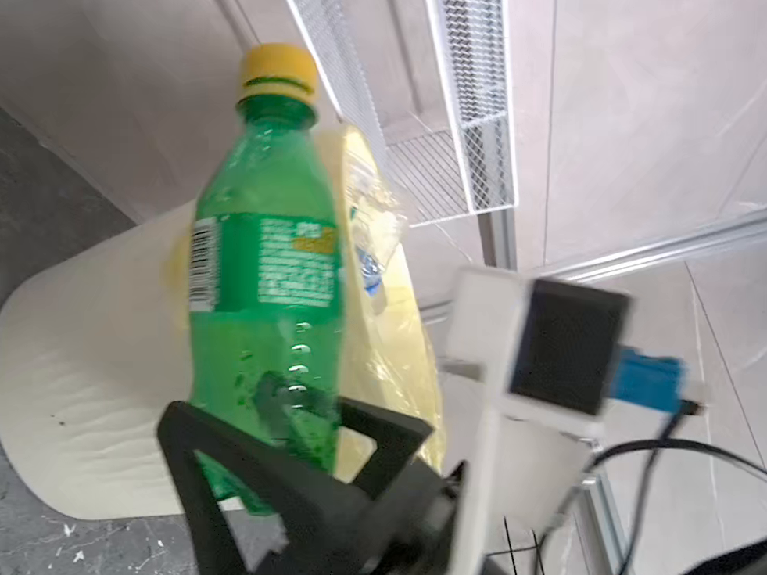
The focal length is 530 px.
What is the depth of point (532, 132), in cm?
60.7
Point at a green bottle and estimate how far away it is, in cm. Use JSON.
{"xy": [263, 260], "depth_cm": 17.4}
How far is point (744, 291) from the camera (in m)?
0.804
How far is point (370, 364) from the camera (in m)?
0.277
